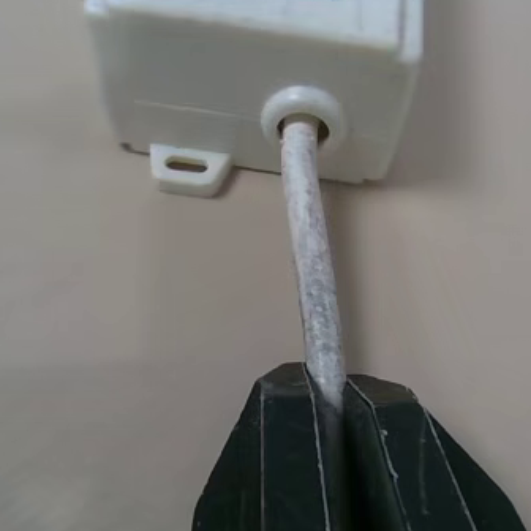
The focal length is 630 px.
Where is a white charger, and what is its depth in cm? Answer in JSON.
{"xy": [220, 45], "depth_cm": 11.6}
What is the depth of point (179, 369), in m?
0.12
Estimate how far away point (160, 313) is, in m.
0.13
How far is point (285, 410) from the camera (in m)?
0.07
